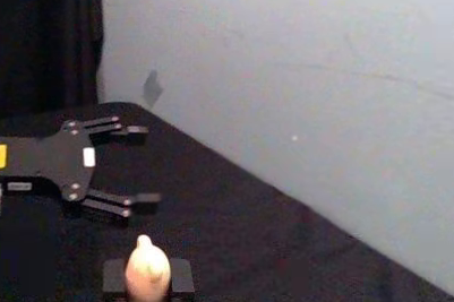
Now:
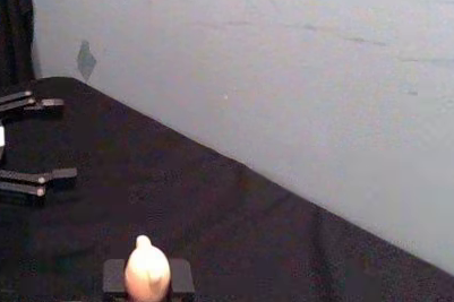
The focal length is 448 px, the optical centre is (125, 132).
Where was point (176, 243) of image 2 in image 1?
[239, 277]
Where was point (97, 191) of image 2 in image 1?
[162, 217]
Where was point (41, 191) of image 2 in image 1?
[126, 213]
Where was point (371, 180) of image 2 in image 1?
[447, 235]
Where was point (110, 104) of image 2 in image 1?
[174, 133]
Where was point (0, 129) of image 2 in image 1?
[90, 150]
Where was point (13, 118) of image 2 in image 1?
[100, 140]
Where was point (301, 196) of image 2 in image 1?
[367, 243]
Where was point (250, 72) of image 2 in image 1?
[323, 115]
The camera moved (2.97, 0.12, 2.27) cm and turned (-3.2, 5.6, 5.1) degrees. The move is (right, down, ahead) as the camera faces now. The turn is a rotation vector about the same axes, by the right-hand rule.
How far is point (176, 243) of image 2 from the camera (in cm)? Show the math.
Same point in image 1: (239, 277)
Lens distortion: small
Corrected for the turn = (239, 277) rotated by (3.2, -5.6, -5.1) degrees = (203, 239)
Shift in x = 203 - 176 = 27 px
Pixels from centre = 203 - 125 = 78 px
Depth = (focal length * move right - pixels from centre * move ahead) / shift = (448 * 2.97 - 78 * 2.27) / 27 = (1330.56 - 177.06) / 27 = 1153.5 / 27 = 42.7 cm
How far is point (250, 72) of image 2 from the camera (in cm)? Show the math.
Same point in image 1: (323, 115)
Lens distortion: small
Corrected for the turn = (323, 115) rotated by (3.2, -5.6, -5.1) degrees = (270, 76)
Shift in x = 270 - 250 = 20 px
Pixels from centre = 270 - 125 = 145 px
Depth = (focal length * move right - pixels from centre * move ahead) / shift = (448 * 2.97 - 145 * 2.27) / 20 = (1330.56 - 329.15) / 20 = 1001.41 / 20 = 50.1 cm
